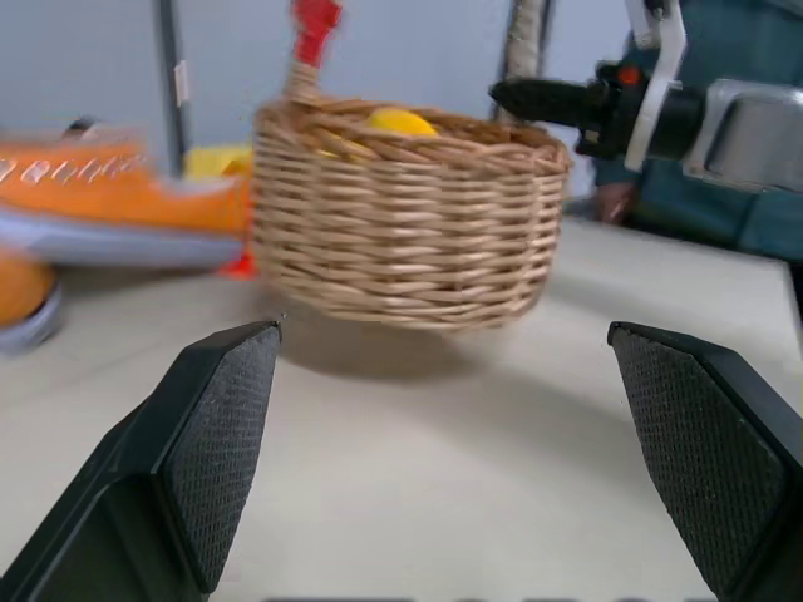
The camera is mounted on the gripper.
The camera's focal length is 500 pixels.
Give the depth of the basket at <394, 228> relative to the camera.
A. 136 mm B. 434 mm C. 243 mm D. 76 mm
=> C
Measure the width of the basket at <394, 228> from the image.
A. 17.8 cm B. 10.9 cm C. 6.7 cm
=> A
